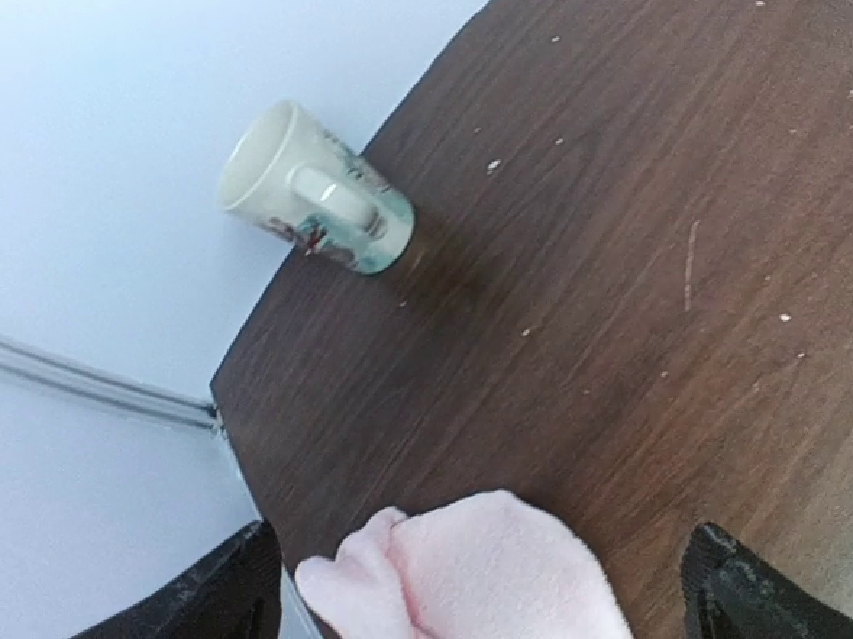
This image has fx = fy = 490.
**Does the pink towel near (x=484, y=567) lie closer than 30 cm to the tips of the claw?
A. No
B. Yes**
B. Yes

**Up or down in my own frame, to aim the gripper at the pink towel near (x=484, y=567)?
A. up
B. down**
B. down

